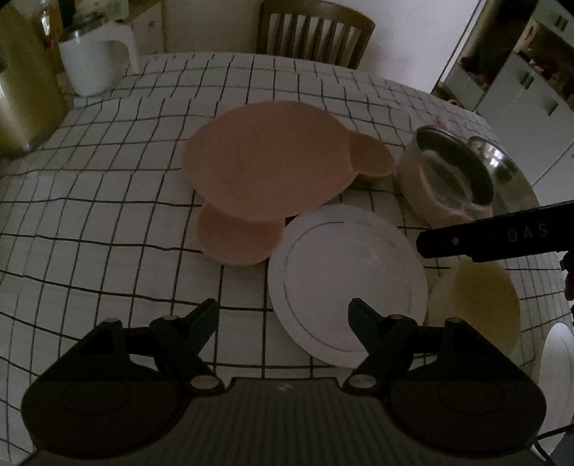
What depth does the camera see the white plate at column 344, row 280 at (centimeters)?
Depth: 23.8 centimeters.
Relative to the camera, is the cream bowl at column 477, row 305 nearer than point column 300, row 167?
Yep.
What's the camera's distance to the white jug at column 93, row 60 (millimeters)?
Depth: 256 millimeters.
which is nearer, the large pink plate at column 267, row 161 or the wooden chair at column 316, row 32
The nearer one is the large pink plate.
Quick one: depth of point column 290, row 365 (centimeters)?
Approximately 19.6 centimeters.
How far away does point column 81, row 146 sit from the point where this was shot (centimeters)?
The camera is 26.3 centimeters from point column 81, row 146.
